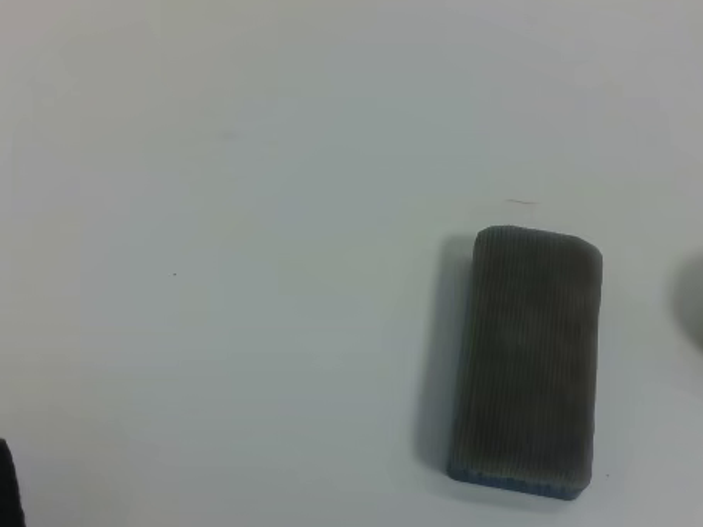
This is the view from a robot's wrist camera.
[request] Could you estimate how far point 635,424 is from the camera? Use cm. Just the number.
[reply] 34.3
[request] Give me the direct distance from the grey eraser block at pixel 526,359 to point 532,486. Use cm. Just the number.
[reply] 4.5
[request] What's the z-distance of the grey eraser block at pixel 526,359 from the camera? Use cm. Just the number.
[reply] 33.2
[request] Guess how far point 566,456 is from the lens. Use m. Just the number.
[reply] 0.315
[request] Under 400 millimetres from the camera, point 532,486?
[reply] yes
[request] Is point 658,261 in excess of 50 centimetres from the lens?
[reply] no
